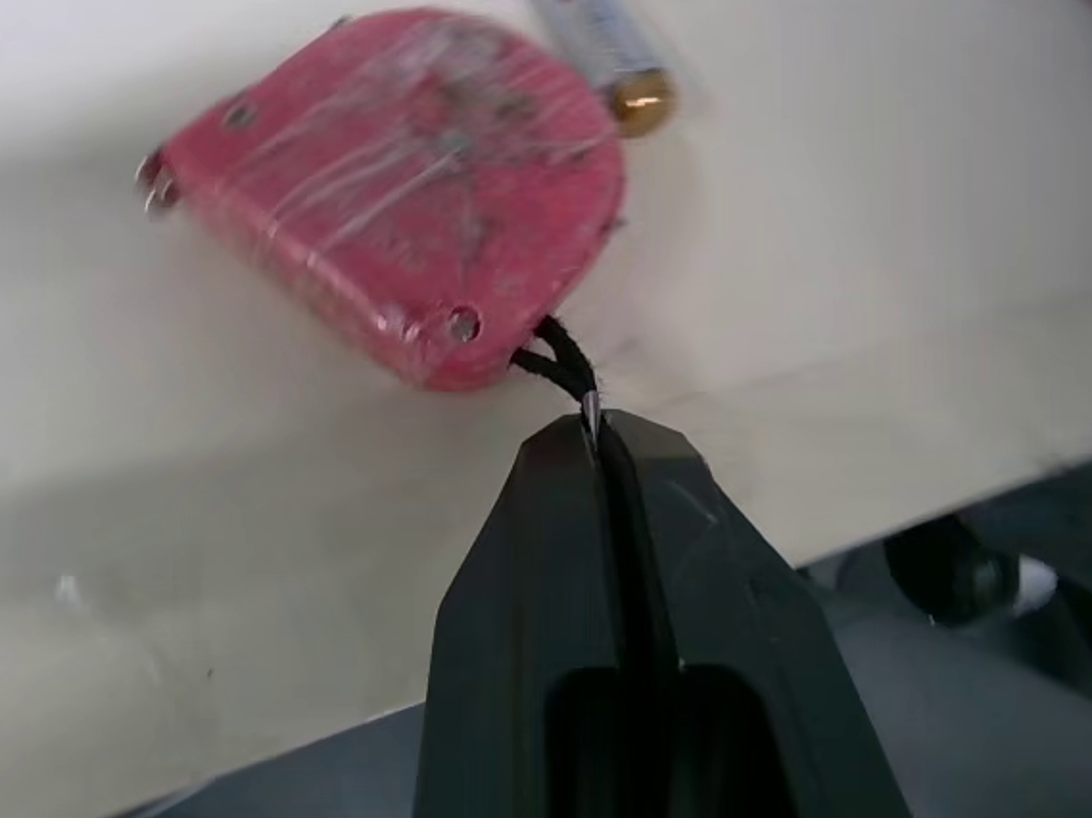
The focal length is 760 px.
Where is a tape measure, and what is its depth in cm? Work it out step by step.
Location: (398, 189)
Edge pixels: (275, 71), (572, 286)
Size in pixels = √((572 - 275)² + (286 - 71)²) = 367 px
Actual size ≈ 5.5 cm
Depth = focal length · actual size / size in pixels = 760 · 5.5 / 367 = 11.4 cm
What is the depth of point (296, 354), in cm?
10.9
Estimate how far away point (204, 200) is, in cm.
10.6
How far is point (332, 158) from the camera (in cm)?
10.6
